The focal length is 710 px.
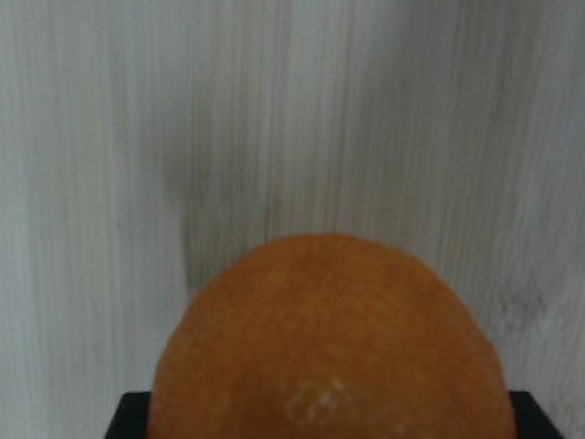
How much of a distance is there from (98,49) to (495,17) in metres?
0.082

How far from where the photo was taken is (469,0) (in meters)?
0.142

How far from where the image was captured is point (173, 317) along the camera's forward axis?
0.173 meters

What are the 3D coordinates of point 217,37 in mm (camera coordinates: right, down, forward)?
(-16, -38, 144)

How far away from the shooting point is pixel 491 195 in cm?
16.0

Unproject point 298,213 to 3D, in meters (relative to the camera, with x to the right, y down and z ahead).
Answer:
(0.001, -0.001, 0.162)

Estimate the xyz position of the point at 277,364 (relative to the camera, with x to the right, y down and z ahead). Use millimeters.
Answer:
(-3, 24, 120)

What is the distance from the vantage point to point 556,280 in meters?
0.169

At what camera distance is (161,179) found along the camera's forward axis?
0.158 metres

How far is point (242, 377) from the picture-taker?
120 millimetres

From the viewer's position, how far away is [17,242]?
0.164m

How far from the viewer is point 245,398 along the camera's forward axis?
118mm

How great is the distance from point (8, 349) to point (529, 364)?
12.9 cm

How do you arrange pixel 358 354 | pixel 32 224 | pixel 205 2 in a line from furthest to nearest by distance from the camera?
pixel 32 224
pixel 205 2
pixel 358 354

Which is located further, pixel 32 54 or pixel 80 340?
pixel 80 340

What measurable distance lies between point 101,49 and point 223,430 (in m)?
0.080

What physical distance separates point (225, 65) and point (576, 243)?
9.0 cm

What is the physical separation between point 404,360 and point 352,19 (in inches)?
2.69

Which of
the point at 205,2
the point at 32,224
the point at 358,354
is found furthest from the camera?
the point at 32,224

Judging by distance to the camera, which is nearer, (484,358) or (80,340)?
(484,358)

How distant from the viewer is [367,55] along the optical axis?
0.480 feet
